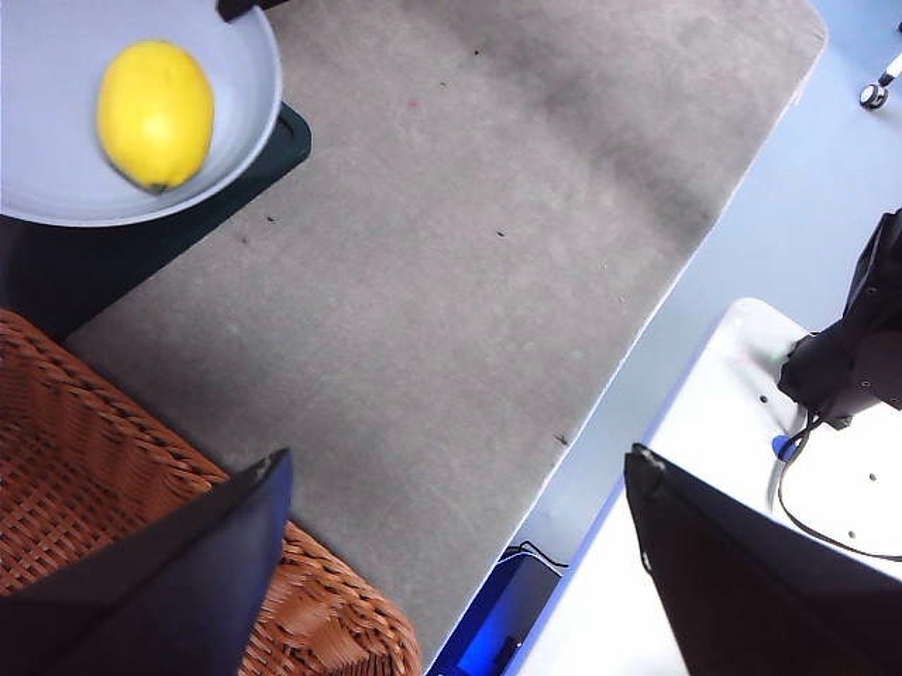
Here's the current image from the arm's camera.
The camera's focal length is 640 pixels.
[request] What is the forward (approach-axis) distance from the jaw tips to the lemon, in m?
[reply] That'd be 0.291 m.
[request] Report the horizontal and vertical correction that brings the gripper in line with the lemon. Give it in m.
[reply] Move 0.180 m left and 0.075 m up.
